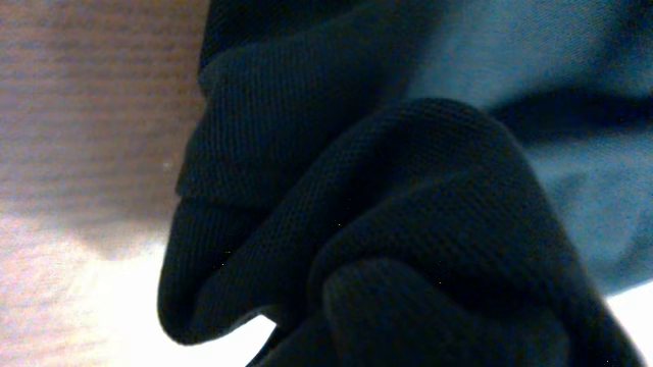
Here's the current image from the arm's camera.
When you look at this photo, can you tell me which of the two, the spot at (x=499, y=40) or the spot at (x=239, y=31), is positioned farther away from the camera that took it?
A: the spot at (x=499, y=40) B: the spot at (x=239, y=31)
A: the spot at (x=499, y=40)

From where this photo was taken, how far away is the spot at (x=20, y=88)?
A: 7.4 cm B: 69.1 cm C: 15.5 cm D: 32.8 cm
A: 7.4 cm

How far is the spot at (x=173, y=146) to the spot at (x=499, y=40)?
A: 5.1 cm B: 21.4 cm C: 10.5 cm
C: 10.5 cm

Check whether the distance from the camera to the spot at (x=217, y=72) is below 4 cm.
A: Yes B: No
B: No

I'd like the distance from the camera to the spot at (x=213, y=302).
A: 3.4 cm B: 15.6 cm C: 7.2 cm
C: 7.2 cm

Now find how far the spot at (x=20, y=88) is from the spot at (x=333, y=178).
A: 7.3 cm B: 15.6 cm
A: 7.3 cm

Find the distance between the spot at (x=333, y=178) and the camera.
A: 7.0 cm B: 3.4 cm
A: 7.0 cm

